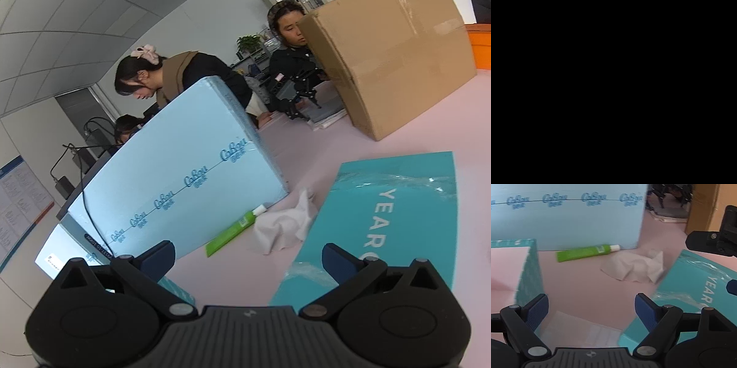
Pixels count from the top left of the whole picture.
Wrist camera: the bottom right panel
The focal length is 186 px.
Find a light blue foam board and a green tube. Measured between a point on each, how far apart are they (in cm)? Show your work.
Light blue foam board: pixel (552, 195), depth ≈ 38.1 cm
Green tube: pixel (587, 253), depth ≈ 44.0 cm
Difference across the image ≈ 14.6 cm
Depth difference = 44.0 − 38.1 = 5.9 cm
Straight-line distance = √(difference across the image² + depth difference²) = √(14.6² + 5.9²) = 15.7 cm
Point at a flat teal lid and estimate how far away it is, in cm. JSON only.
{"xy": [698, 293], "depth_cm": 30.1}
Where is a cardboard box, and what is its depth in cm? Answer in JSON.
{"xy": [725, 197], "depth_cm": 39.1}
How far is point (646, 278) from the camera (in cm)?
37.9
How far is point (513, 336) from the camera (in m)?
0.07
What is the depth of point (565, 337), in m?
0.26
